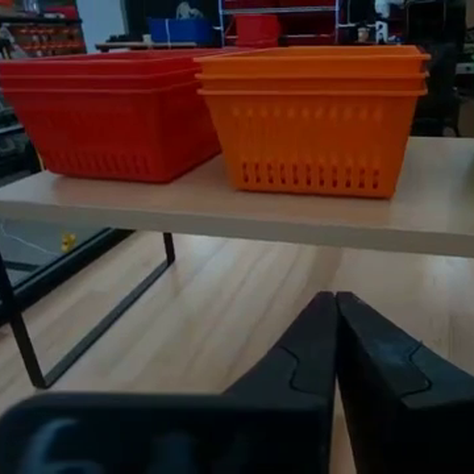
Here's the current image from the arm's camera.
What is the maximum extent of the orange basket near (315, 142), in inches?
It comes to about 3.8 inches.
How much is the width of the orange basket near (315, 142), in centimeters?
Just about 5.4 centimeters.
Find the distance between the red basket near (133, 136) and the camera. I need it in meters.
0.245 meters from the camera.
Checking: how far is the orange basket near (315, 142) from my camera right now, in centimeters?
Roughly 22.1 centimeters from the viewpoint.
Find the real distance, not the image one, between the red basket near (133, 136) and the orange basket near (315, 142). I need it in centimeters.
It's about 10.7 centimeters.
